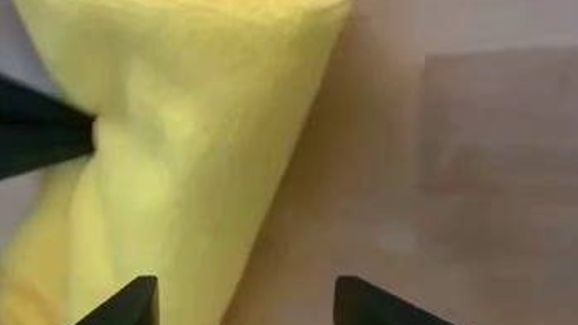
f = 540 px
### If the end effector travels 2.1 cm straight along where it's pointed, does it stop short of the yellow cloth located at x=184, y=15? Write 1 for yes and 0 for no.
1

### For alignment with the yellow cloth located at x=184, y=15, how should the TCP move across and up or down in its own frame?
0.016 m left and 0.054 m up

